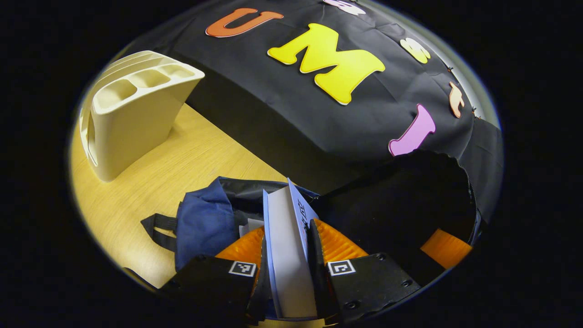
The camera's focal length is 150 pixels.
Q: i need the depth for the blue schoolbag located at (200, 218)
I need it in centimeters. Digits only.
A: 16.4
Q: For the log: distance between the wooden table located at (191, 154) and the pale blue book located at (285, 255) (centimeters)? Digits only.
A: 30.8
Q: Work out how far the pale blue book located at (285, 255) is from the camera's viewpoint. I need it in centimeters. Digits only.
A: 9.4
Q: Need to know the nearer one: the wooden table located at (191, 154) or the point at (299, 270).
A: point at (299, 270)
